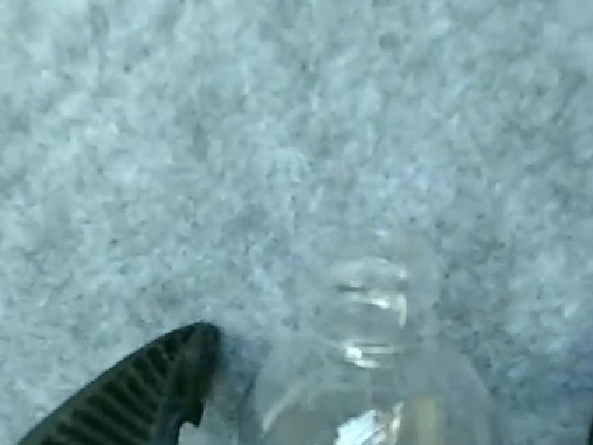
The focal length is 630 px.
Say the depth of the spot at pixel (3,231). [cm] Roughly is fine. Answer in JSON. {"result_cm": 11}
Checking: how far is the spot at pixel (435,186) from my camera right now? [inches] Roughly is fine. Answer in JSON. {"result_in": 4}
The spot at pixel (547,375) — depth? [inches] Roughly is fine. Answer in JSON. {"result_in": 5}
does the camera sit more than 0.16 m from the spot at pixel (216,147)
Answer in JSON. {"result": false}
